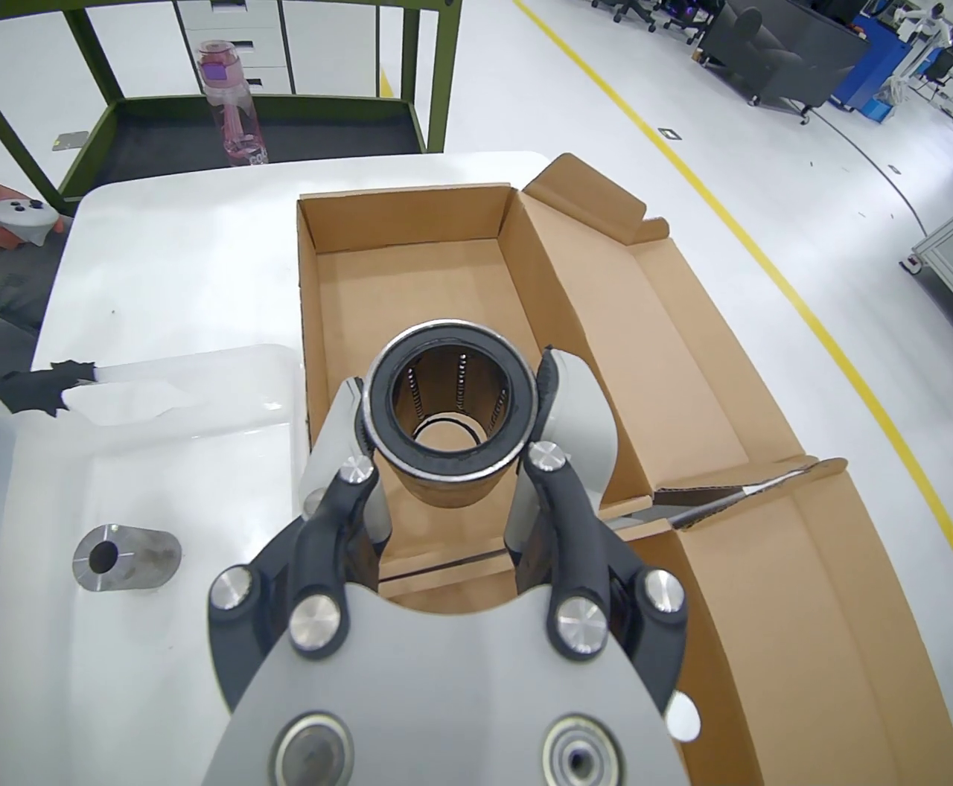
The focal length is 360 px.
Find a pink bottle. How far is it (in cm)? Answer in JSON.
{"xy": [226, 88], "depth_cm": 56.4}
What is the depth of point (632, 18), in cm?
303.9
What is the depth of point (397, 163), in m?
0.462
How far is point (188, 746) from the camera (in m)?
0.197
